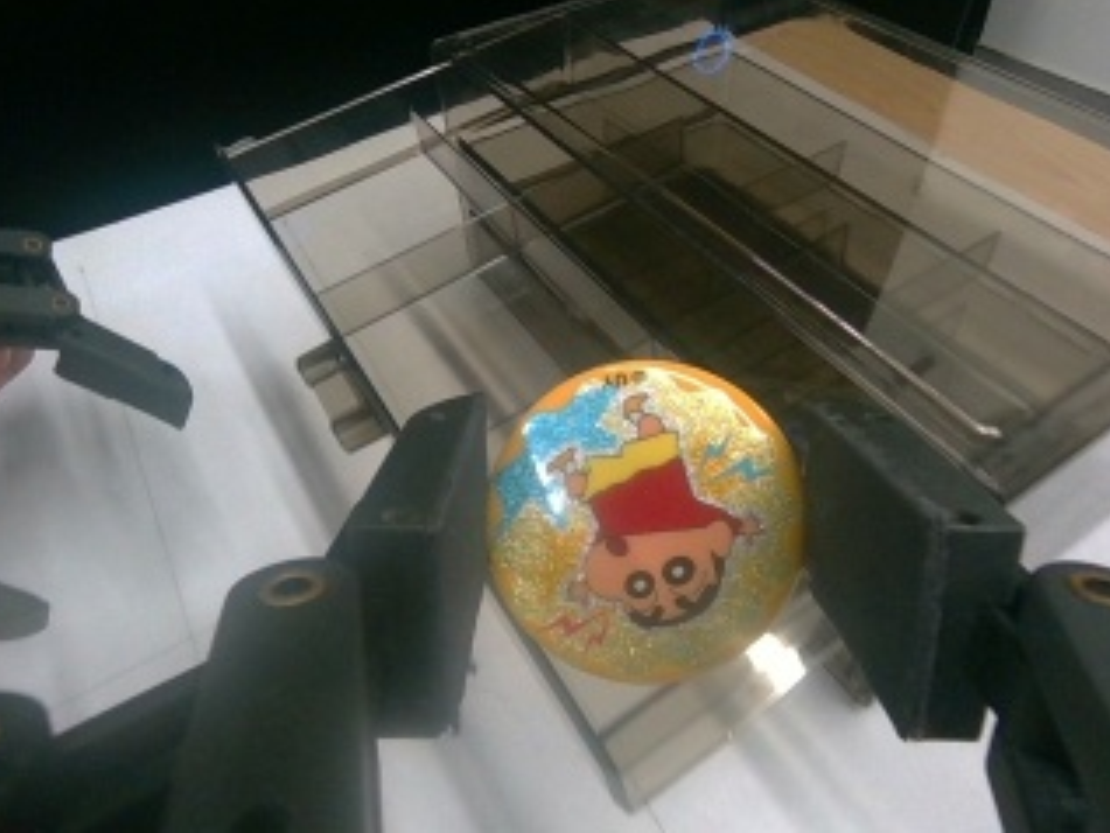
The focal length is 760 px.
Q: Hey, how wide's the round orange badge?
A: roughly 1.4 inches
